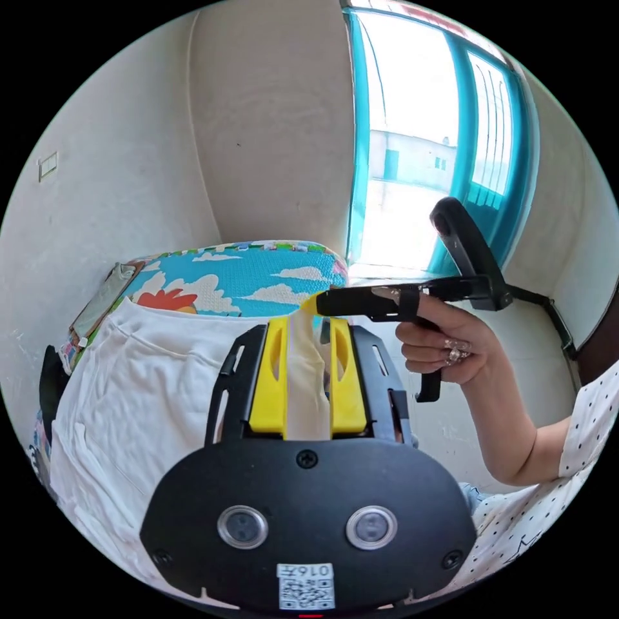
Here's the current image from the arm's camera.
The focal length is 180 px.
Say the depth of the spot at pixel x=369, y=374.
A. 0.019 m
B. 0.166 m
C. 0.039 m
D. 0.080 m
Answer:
D.
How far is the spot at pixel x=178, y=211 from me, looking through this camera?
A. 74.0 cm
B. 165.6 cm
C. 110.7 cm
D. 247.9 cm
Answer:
C.
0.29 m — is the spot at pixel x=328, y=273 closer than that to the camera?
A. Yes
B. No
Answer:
B.
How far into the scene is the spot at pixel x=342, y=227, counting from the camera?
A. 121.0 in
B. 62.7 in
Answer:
B.
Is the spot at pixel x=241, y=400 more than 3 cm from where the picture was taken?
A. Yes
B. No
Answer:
A.
